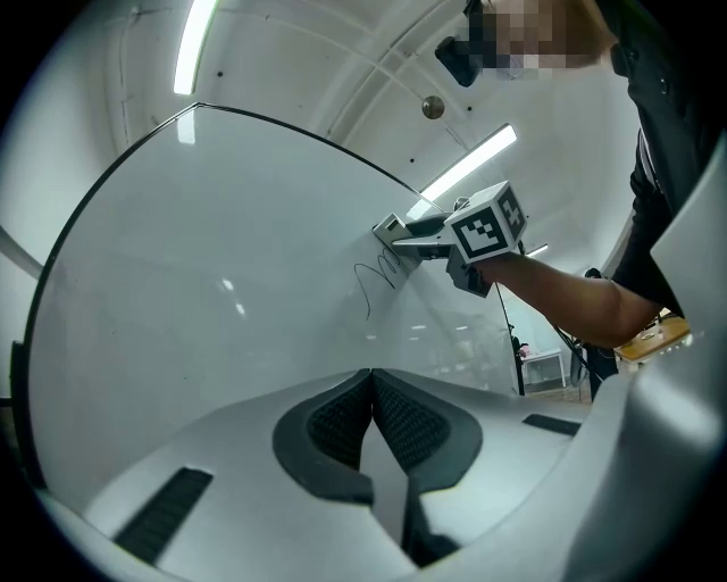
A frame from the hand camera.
Along the viewing direction, how far away is the scribble at pixel x=375, y=280?
(A) 45 cm (B) 28 cm (C) 11 cm (D) 17 cm
B
Which is farther away in this picture, the surface at x=364, y=276 or the surface at x=257, y=280?
(A) the surface at x=257, y=280 (B) the surface at x=364, y=276
B
What distance separates the surface at x=239, y=399 from the camera?
(A) 9 cm (B) 13 cm (C) 19 cm (D) 28 cm
B
Compute the norm of the vector from the surface at x=356, y=346 to the scribble at pixel x=375, y=280.
(A) 6 cm (B) 11 cm
B
